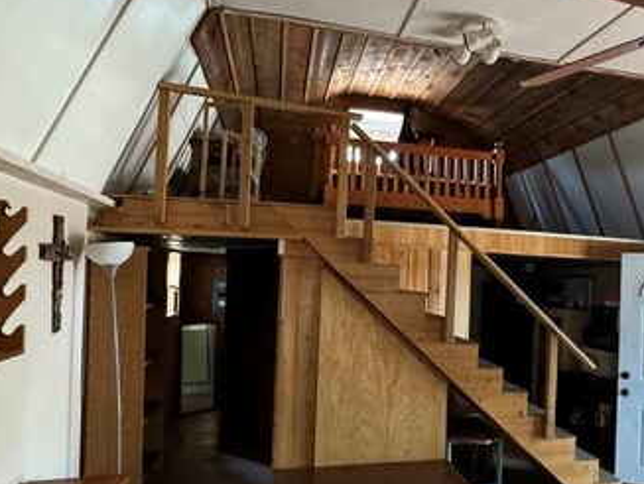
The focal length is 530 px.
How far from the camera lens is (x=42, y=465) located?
2.97 meters

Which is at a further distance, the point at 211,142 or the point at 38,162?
the point at 211,142

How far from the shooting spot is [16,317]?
8.88ft

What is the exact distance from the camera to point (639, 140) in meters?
4.66

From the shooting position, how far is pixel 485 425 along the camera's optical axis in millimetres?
4411

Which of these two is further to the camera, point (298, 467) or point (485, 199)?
point (485, 199)

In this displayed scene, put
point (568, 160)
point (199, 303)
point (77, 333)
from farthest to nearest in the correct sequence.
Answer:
point (199, 303), point (568, 160), point (77, 333)

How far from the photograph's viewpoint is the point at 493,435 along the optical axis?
4.14 metres

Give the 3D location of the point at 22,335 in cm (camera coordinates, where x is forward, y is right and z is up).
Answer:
(236, -119, -39)

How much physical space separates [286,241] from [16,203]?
5.58 ft

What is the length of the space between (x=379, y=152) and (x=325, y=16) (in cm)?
110

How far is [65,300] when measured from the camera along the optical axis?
3.37 m

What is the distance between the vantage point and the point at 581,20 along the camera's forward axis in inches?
108

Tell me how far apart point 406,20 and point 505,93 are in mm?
2708

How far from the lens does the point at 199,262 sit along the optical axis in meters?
7.44

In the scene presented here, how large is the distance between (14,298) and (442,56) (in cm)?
382

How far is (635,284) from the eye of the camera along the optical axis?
4.42 m

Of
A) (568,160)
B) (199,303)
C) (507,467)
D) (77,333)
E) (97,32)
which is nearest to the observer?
(97,32)

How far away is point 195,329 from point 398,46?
443 centimetres

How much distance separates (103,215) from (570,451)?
12.4 feet

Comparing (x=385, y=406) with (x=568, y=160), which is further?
(x=568, y=160)

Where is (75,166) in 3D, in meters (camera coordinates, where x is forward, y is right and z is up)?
(3.13, -1.29, 0.39)

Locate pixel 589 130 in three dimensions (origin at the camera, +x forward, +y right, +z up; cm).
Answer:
(507, 271, 111)
